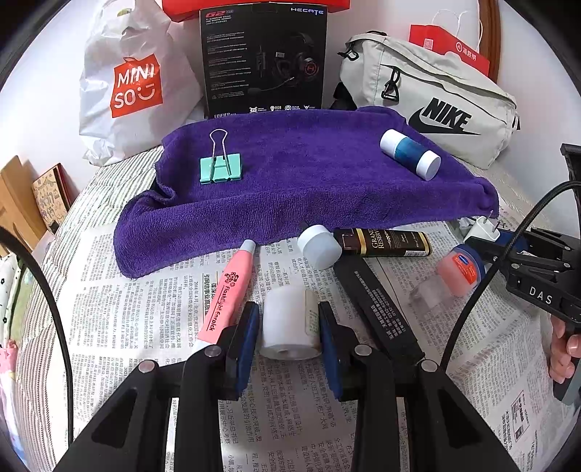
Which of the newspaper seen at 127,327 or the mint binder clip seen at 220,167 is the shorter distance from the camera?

newspaper

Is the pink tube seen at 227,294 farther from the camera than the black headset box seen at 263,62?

no

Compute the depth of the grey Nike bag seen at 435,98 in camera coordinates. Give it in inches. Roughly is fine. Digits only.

10

